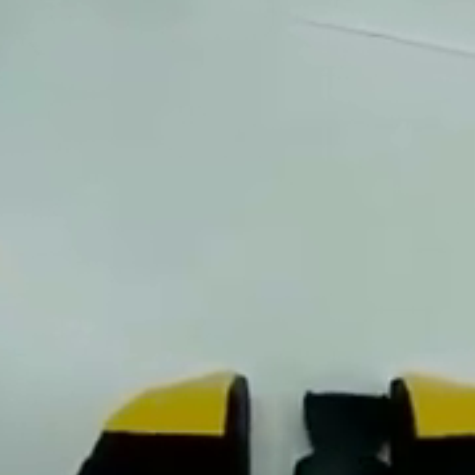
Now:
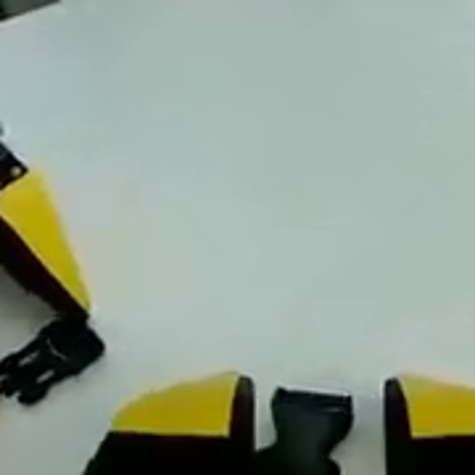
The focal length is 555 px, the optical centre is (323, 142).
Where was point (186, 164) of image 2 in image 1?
[7, 161]
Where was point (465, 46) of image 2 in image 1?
[282, 37]
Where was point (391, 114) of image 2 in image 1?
[203, 103]
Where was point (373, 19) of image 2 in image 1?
[194, 17]
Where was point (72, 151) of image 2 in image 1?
out of view
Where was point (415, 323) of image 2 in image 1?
[217, 289]
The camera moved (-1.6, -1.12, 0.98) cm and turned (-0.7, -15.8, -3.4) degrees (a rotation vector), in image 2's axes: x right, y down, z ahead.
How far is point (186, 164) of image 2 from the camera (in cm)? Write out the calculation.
In image 1: (7, 161)
Lens distortion: too large to triangulate
Depth by eye ≈ 24.3 cm
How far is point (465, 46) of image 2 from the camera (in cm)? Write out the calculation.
In image 1: (282, 37)
Lens distortion: too large to triangulate
Depth by eye ≈ 36.0 cm
